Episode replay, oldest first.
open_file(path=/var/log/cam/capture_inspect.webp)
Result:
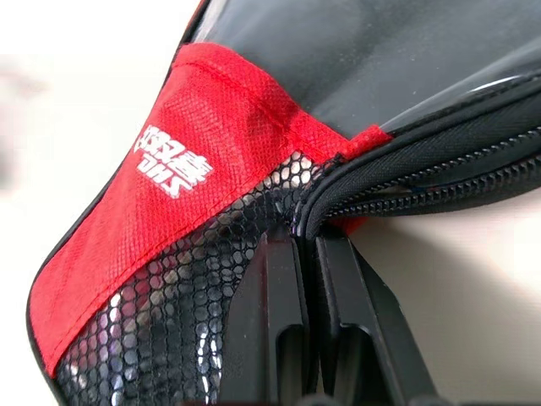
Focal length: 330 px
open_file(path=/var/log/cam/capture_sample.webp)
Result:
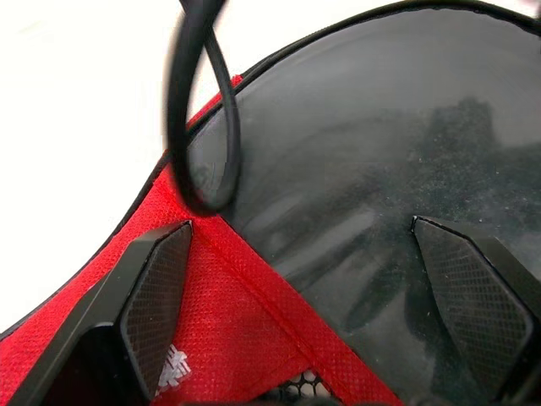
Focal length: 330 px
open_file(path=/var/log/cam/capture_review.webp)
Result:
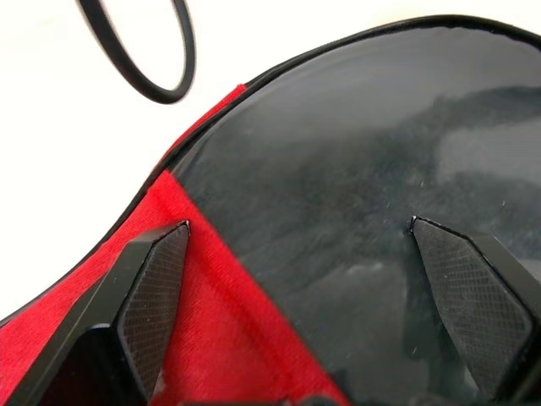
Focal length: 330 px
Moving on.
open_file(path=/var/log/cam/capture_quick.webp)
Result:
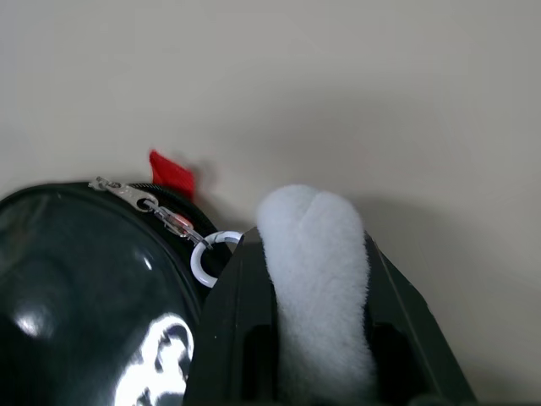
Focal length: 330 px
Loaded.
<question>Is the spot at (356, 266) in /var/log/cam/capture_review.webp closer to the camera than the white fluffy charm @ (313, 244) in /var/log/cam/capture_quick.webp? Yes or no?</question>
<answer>No</answer>
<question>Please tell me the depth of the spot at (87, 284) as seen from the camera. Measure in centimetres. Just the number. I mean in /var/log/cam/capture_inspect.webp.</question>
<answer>10.6</answer>
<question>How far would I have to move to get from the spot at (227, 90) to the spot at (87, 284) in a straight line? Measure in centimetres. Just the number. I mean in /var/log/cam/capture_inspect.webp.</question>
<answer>7.6</answer>
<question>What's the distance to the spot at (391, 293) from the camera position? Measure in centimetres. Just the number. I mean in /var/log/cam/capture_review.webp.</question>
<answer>9.7</answer>
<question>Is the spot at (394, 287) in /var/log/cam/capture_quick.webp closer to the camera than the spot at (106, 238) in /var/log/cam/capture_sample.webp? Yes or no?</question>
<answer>Yes</answer>
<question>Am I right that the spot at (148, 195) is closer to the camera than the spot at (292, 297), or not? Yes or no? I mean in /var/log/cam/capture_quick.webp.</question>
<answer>No</answer>
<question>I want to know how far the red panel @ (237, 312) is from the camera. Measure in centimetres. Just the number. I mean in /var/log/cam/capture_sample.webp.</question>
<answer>9.4</answer>
